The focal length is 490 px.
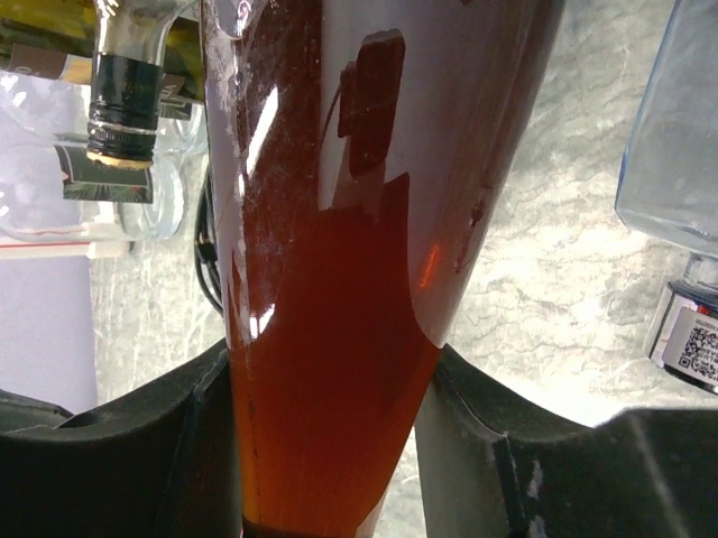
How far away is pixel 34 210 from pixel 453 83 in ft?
1.573

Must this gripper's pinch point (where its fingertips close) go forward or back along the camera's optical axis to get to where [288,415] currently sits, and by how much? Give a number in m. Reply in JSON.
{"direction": "back", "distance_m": 0.056}

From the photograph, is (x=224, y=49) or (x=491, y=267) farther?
(x=491, y=267)

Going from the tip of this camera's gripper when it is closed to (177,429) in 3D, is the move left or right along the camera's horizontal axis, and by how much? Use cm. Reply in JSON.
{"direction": "left", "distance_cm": 2.0}

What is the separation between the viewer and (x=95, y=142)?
0.215m

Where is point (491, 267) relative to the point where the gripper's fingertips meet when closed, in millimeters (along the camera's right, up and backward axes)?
(77, 19, -108)

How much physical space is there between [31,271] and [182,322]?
1.170ft

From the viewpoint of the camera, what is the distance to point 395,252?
0.081 meters

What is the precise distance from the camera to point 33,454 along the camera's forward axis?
0.043 meters

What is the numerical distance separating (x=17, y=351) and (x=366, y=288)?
2.674 feet

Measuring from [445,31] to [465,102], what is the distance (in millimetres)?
10

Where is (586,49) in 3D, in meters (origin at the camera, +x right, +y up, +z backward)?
(0.102, 0.098, -0.217)

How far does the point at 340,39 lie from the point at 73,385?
0.860 metres

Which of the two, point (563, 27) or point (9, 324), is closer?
point (563, 27)

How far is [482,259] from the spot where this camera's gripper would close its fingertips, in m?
0.135

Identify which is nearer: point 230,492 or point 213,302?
point 230,492

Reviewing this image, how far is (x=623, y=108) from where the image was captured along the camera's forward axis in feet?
0.682

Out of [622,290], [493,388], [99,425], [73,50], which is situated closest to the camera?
[99,425]

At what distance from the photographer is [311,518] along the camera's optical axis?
104 mm

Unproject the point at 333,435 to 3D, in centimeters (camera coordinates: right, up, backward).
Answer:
(-0.5, -3.3, -9.5)

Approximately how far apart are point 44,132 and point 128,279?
0.295m

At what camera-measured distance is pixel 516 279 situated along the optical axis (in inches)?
9.77

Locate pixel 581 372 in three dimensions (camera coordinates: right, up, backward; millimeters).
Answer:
(104, -49, -228)

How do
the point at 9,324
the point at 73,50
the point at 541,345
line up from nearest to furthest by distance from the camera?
the point at 541,345
the point at 73,50
the point at 9,324

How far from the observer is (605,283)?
0.217 metres

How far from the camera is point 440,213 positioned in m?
0.080

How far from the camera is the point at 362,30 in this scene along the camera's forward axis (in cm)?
6.7
